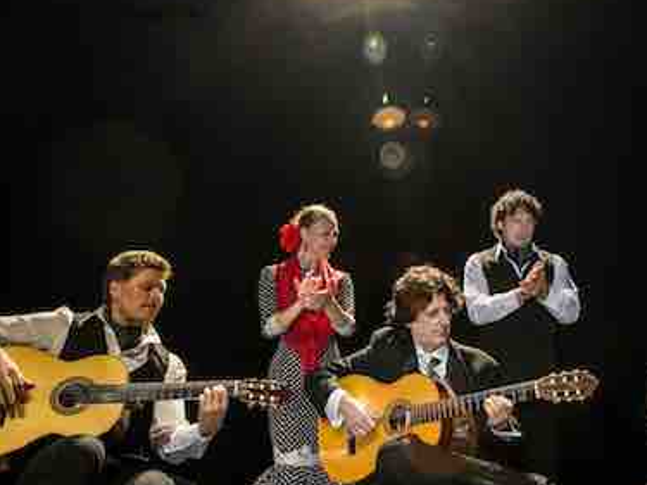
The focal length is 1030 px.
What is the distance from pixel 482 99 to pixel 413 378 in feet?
7.84

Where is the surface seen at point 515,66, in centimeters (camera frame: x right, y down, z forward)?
(109, -101, 582)

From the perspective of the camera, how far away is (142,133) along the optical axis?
5.73m

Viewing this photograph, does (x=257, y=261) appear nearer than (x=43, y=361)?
No

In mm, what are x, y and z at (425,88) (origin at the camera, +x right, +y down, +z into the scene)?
(590, -893, 5943)

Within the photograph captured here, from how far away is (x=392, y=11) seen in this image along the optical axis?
5.90 meters

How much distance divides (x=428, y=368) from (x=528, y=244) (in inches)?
43.2

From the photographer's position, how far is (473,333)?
18.0 ft

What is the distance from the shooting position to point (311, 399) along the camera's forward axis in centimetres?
438

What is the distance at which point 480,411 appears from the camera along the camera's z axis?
12.6 ft

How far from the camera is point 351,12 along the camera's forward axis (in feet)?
19.4

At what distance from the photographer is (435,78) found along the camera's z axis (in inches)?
234

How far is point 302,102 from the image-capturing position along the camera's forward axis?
5.97 metres

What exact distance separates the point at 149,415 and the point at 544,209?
2665 mm

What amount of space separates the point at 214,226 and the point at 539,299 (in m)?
1.93

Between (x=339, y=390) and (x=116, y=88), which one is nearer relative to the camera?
(x=339, y=390)

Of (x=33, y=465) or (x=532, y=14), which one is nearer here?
(x=33, y=465)

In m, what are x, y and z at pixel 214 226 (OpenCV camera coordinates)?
(-0.60, -0.09, 5.77)

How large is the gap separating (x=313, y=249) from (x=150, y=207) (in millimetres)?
1348

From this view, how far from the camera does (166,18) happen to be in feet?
18.9

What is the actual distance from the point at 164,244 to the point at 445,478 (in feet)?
8.65
